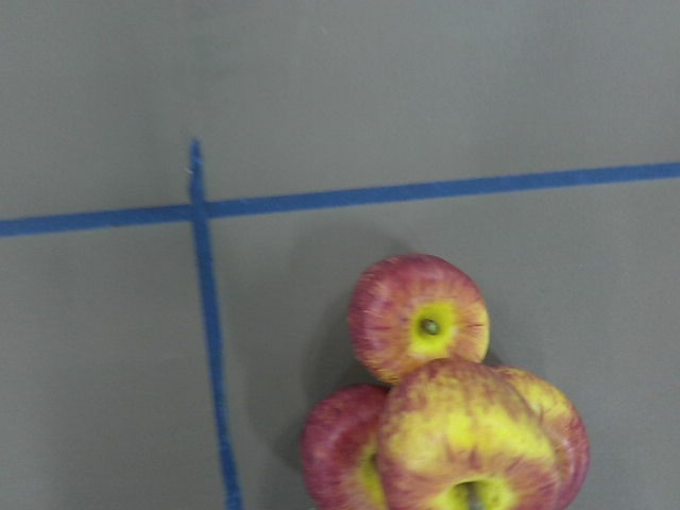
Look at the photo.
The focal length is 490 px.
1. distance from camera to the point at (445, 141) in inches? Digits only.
11.7
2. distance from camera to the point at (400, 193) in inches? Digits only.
11.5
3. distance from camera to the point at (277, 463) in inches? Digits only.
11.3
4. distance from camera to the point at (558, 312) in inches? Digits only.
11.9
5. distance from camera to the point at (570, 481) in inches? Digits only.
9.5
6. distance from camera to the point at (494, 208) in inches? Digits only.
11.8
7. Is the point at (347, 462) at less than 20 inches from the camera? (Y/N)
Y
